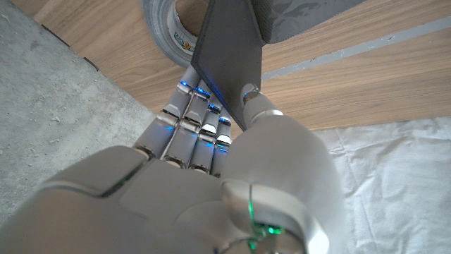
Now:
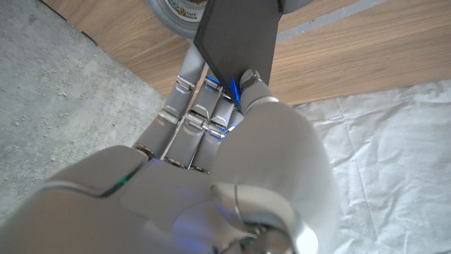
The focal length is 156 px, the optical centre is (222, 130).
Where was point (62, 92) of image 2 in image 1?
[55, 118]
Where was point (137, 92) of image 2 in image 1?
[134, 116]
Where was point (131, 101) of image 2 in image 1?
[128, 126]
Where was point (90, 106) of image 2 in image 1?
[84, 131]
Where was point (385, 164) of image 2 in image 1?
[391, 201]
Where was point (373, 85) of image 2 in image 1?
[372, 118]
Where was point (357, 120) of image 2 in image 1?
[358, 152]
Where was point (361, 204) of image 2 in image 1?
[369, 245]
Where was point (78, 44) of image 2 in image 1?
[79, 69]
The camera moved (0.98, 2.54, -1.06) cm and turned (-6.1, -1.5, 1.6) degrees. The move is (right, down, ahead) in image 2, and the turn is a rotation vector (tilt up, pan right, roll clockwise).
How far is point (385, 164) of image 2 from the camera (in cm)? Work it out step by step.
Match in image 1: (391, 201)
Lens distortion: small, but non-square pixels can throw off triangulation
Depth ≈ 35.7 cm
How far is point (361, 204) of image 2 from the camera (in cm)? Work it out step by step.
Match in image 1: (369, 245)
Lens distortion: small, but non-square pixels can throw off triangulation
Depth ≈ 35.3 cm
